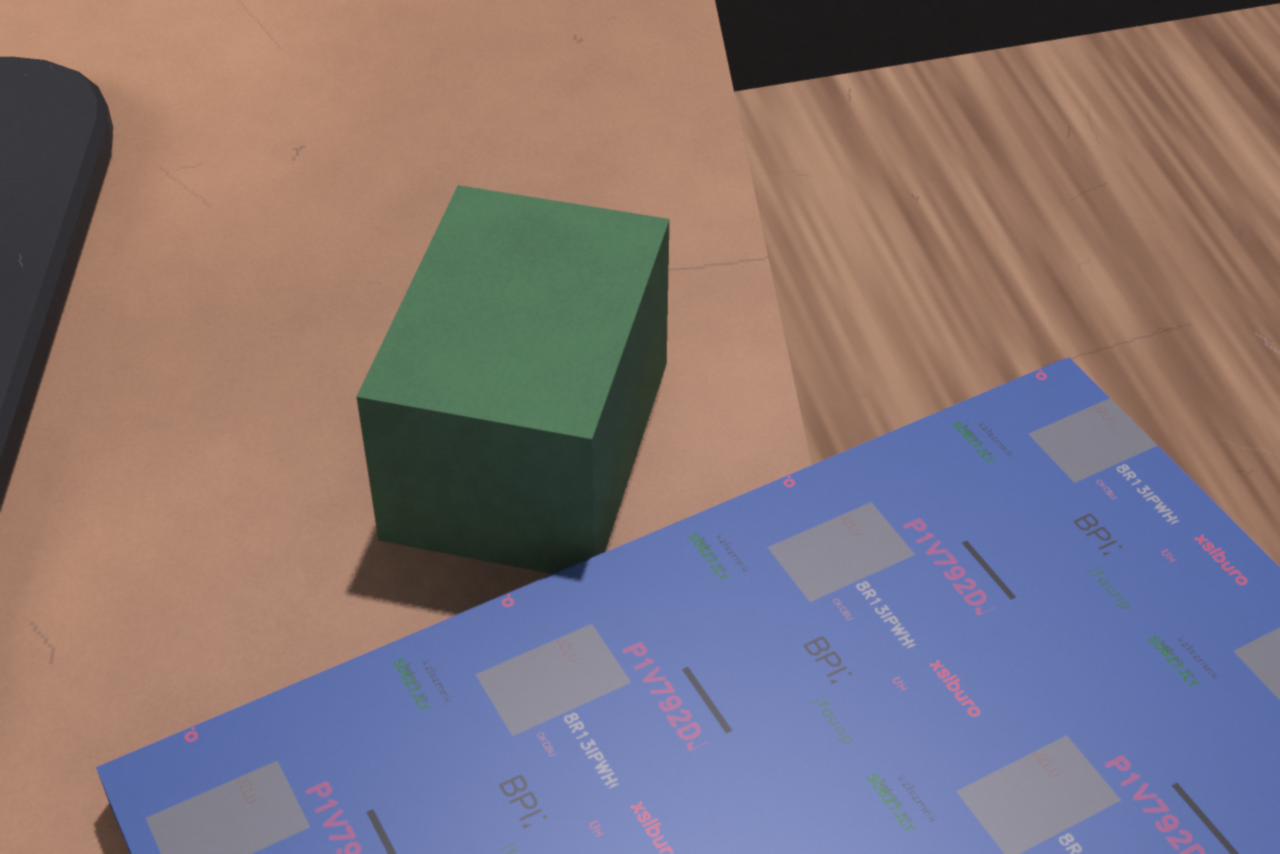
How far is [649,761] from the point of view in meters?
0.304

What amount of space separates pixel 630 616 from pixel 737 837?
0.046 metres

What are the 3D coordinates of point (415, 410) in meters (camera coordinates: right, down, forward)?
(-0.038, -0.003, 0.321)

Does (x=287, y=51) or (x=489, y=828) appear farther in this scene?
(x=287, y=51)

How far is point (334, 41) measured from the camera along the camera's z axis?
0.458 metres

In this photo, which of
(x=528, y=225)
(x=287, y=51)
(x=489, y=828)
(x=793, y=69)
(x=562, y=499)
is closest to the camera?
(x=489, y=828)

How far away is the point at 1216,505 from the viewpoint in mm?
341

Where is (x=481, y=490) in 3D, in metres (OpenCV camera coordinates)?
(-0.028, 0.011, 0.332)

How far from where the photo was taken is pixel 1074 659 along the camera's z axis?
318 mm

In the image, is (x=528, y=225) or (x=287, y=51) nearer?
(x=528, y=225)

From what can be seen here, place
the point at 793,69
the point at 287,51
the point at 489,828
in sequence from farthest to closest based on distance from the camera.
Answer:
the point at 793,69, the point at 287,51, the point at 489,828

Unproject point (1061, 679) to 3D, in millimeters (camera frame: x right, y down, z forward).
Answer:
(70, 42, 315)

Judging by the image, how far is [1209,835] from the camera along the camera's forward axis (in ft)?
0.967

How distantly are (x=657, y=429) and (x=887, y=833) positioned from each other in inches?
4.10

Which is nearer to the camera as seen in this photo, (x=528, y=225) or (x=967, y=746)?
(x=967, y=746)

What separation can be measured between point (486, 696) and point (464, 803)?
2.1 cm

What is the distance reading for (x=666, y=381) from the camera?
379 millimetres

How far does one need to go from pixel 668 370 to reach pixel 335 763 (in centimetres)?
11.6

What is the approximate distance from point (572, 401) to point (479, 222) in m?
0.050

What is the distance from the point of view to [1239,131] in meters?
0.435

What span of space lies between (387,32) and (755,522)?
0.611 ft

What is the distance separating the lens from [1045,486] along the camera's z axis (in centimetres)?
34.4

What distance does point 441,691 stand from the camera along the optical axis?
31.3cm
